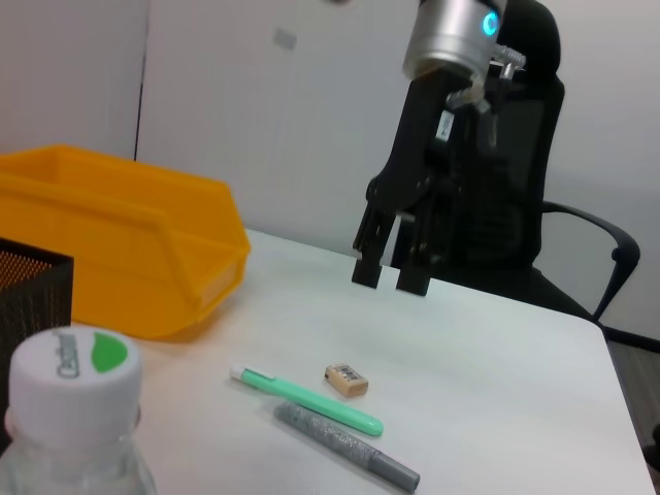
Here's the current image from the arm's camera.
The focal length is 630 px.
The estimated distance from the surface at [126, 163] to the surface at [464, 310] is 40.9 centimeters.
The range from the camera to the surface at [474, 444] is 47.7 centimeters.
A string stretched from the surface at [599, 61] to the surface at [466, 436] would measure 224.4 centimeters.
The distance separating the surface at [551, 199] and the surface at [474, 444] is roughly 224.1 centimeters.
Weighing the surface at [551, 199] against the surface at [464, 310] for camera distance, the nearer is the surface at [464, 310].
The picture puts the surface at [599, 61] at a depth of 235.3 centimeters.
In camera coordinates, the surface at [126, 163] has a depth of 62.1 centimeters.
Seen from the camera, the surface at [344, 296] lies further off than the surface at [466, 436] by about 22.7 centimeters.
